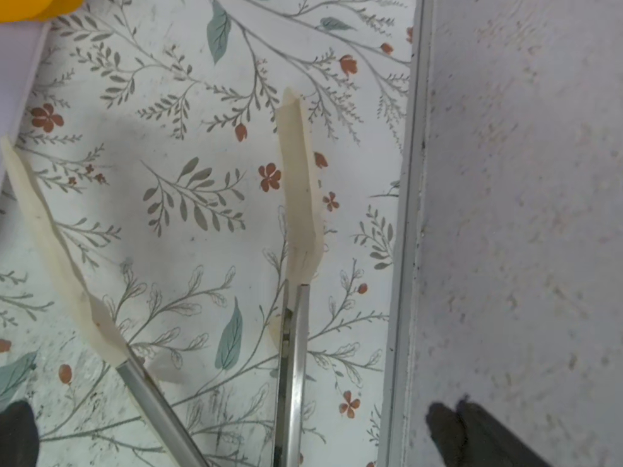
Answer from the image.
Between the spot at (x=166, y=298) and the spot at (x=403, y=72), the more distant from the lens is the spot at (x=403, y=72).
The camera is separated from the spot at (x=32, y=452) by 9.3 centimeters.
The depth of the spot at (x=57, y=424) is 18.7 centimeters.
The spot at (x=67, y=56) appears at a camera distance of 20.1 centimeters.
